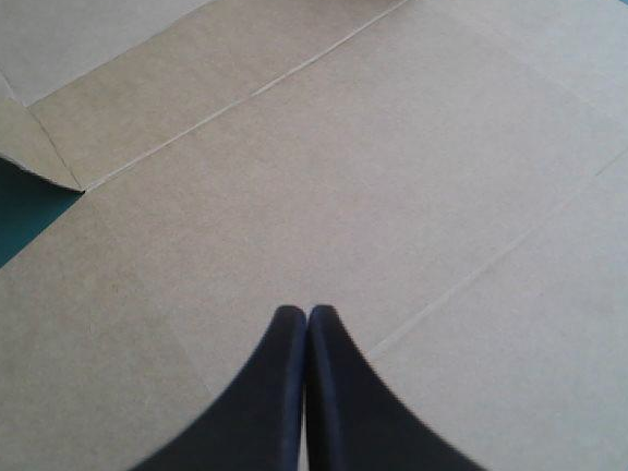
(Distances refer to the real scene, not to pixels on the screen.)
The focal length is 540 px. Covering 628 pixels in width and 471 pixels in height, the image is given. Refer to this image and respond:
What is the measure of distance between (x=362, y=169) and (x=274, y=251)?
0.07 metres

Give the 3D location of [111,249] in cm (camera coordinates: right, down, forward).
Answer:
(-11.3, 0.8, 30.0)

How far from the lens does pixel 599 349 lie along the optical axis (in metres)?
0.26

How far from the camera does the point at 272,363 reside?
0.305ft

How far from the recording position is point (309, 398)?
0.342 feet

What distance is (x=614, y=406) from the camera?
0.805ft

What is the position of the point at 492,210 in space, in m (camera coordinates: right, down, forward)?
(0.098, -0.014, 0.302)

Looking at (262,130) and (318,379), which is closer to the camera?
(318,379)

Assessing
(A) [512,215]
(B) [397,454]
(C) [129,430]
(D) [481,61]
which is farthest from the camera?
(D) [481,61]

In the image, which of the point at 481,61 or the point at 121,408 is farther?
the point at 481,61

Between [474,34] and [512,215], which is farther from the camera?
[474,34]

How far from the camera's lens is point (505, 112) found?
0.34 metres

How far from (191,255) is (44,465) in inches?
4.57

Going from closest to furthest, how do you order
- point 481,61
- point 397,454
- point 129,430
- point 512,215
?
1. point 397,454
2. point 129,430
3. point 512,215
4. point 481,61

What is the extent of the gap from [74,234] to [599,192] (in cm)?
29.5

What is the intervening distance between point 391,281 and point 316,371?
0.627 feet

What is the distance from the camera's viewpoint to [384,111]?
1.133 feet

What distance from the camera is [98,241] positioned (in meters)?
0.30

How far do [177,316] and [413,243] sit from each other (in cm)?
13.0

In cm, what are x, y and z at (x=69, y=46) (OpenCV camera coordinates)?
(-18.5, -14.3, 39.8)

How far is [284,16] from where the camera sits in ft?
1.32

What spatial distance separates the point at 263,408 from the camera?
0.08 metres

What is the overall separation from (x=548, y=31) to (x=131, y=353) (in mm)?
343
